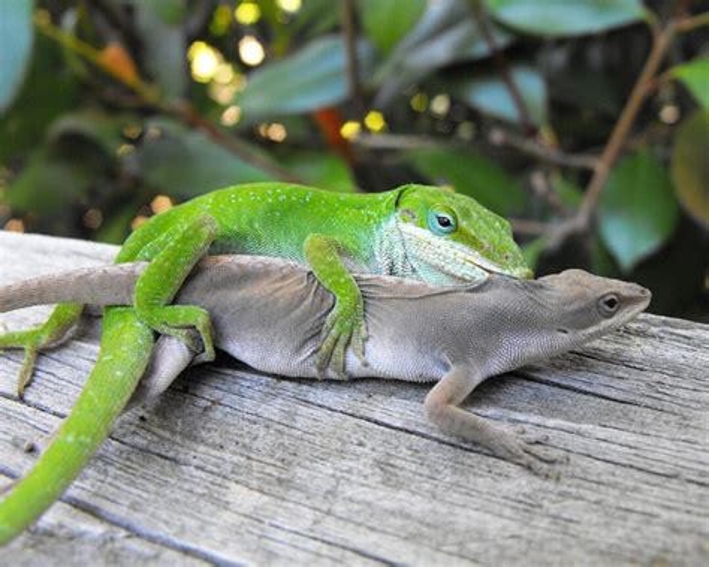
Prompt: how far the green leaf at <301, 81> from the spot at pixel <196, 232>
Give it in cm.
Response: roughly 12.0 cm

Prompt: I need to know if the green leaf at <301, 81> is closer than 14 cm to the camera. (yes/no)
Response: no

Prompt: Where along the depth axis is the spot at pixel <196, 232>, counting from the camera, in cm?
Response: roughly 18.7 cm

Prompt: how far is it the spot at pixel <244, 293> to the spot at pixel <268, 325>
Give it in cm.
Response: roughly 0.6 cm

Prompt: From this vantage point, how far off is the spot at pixel <536, 379>, in cm?
Response: roughly 17.7 cm

Prompt: Estimate the distance between the camera and the spot at pixel <268, 325>. Give it in cm.
Response: roughly 18.2 cm

